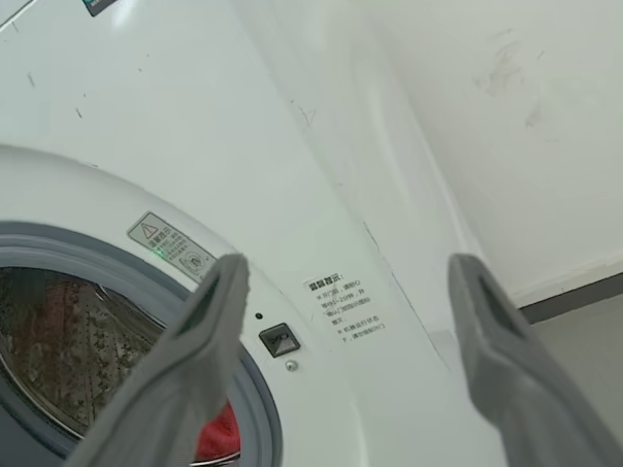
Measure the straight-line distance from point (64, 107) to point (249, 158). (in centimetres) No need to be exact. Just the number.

11

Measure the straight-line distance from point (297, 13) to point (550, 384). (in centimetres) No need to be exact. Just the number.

33

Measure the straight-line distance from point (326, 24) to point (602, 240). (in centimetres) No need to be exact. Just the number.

72

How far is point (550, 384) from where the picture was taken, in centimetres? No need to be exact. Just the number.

8

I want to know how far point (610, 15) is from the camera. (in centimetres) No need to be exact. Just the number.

74

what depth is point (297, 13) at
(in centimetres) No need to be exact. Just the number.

35

